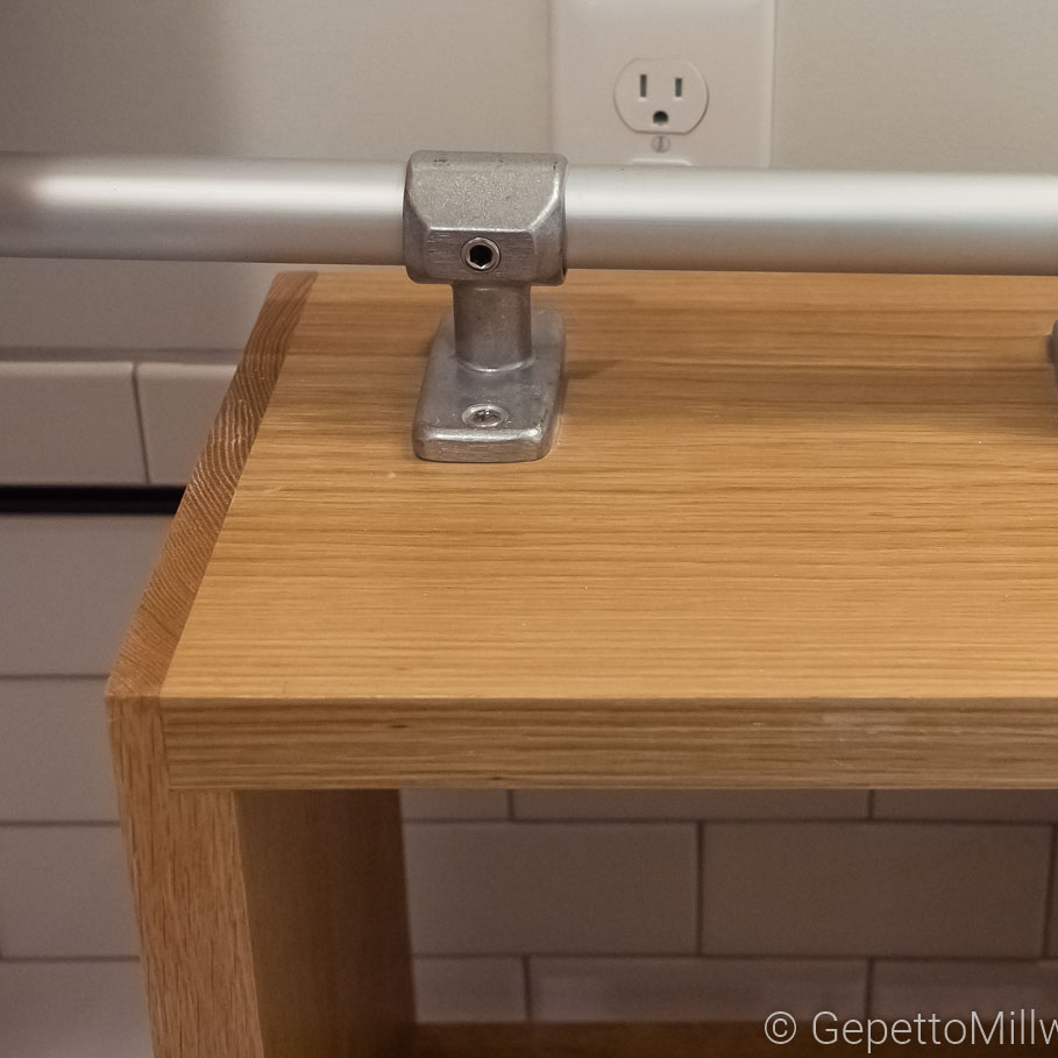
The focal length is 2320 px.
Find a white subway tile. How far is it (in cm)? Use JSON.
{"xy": [689, 806], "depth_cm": 94.9}
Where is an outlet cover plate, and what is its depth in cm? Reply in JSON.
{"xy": [661, 34], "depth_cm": 78.6}
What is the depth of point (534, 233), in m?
0.675
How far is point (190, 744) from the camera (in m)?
0.602
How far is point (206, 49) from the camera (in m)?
0.798
